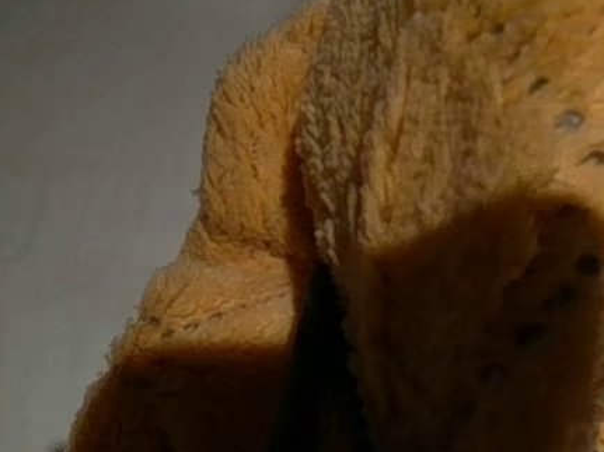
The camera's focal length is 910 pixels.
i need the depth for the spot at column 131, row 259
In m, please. 0.232 m.
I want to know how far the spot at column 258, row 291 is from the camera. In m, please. 0.123 m.
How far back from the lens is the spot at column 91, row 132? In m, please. 0.245 m.
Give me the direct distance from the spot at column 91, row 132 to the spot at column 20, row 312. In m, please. 0.052 m.
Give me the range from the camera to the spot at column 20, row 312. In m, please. 0.228 m.
